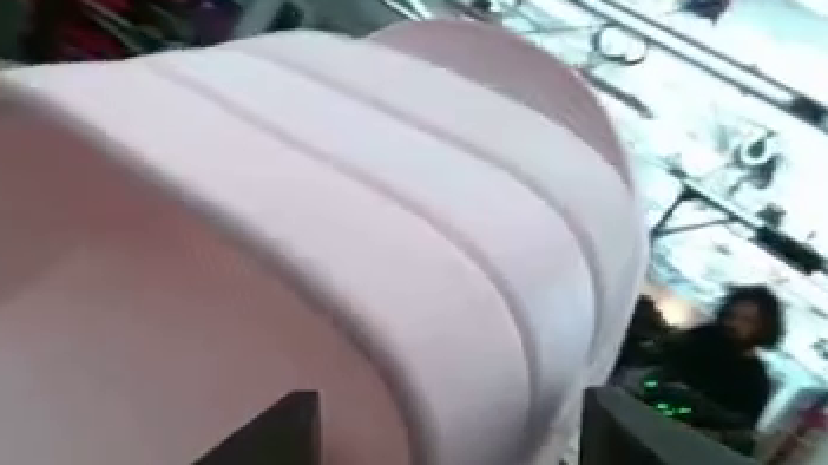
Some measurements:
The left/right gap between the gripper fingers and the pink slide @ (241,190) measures 28 mm left.
